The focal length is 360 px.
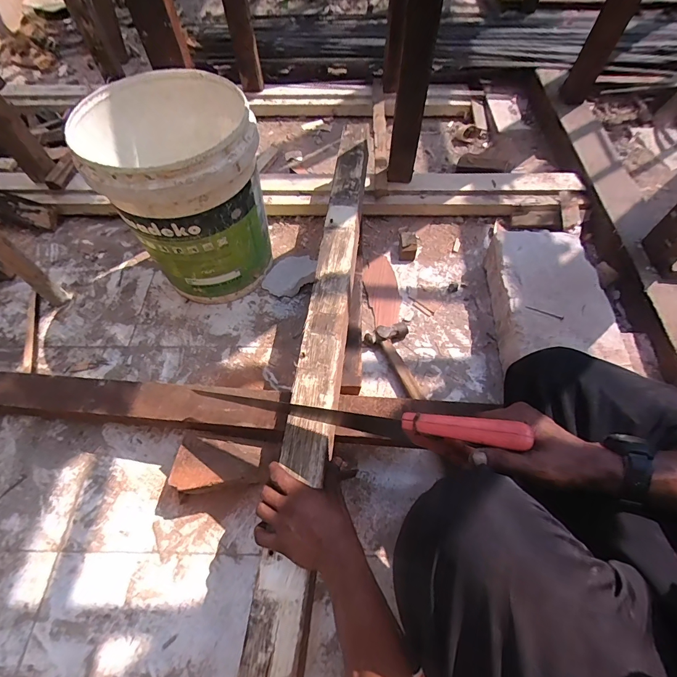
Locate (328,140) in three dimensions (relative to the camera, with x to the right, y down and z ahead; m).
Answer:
(-0.033, -0.686, 1.244)

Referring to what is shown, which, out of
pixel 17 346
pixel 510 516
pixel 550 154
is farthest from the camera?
pixel 550 154

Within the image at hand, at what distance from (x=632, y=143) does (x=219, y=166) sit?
1.266 meters

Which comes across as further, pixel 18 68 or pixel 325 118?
pixel 18 68

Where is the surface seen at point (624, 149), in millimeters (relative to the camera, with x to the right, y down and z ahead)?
(878, -580, 1103)

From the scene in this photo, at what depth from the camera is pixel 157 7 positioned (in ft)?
2.122

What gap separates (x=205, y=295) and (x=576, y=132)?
1.120 metres

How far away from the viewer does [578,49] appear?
1.209 meters

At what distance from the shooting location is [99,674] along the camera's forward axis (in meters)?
0.530

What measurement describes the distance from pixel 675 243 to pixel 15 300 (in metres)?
1.475

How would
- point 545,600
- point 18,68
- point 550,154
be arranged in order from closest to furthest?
point 545,600
point 550,154
point 18,68

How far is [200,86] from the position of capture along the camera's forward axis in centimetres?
69.1

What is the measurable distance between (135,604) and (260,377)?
42.3 cm

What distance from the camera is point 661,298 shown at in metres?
0.741

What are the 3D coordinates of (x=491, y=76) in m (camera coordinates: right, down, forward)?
(0.536, -0.921, 1.263)

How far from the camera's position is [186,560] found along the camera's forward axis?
602mm

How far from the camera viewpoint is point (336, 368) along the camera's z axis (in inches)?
22.78

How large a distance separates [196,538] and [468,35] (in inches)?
66.99

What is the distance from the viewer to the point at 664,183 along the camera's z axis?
104.1 centimetres

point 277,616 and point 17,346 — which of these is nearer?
point 277,616

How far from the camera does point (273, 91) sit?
1.280 meters

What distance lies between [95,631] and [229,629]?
0.207 metres

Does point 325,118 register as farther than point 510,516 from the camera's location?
Yes
